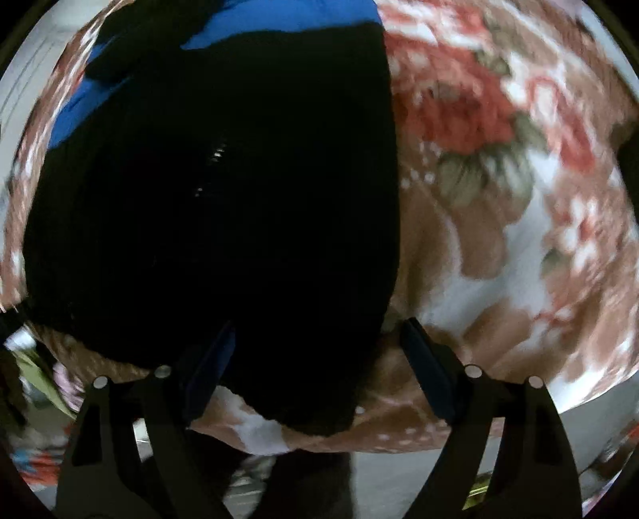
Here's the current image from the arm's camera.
Where in the image do you see any blanket, and how far from the camera (in cm)? Not visible? Then just say "NOT_FOUND". (x=499, y=238), 10.6 centimeters
Give the 3D distance separating the point at (x=411, y=204) and the point at (x=487, y=244). (Unit: cm) 4.7 centimeters.
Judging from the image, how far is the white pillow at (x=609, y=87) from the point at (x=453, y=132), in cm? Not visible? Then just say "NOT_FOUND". NOT_FOUND
